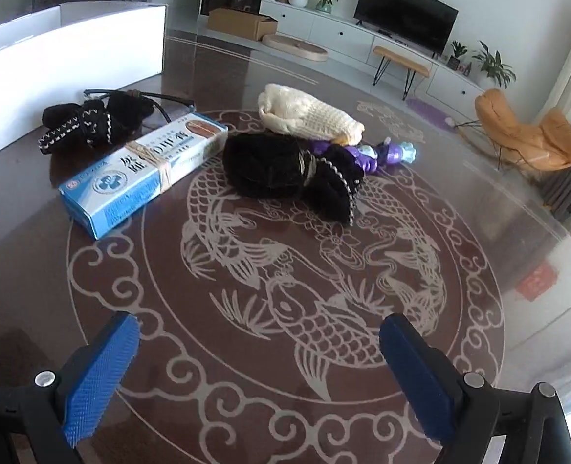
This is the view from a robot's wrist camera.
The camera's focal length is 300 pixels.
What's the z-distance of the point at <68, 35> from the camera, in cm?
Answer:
about 19 centimeters
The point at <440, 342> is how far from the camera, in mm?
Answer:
about 178 millimeters
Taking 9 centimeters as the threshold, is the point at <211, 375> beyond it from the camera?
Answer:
yep
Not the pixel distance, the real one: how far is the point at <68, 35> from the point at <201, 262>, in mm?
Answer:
about 269 millimeters
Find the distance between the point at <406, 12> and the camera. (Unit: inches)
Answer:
about 78 inches
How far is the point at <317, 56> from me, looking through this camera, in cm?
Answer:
about 223 centimeters
